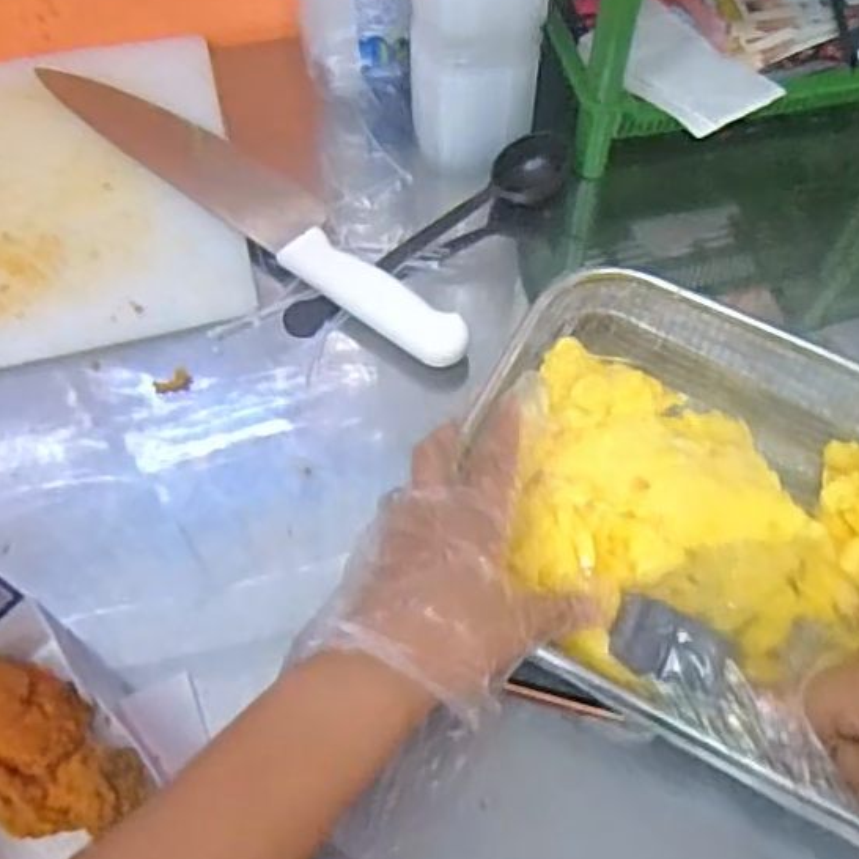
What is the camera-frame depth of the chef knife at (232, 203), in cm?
59.7
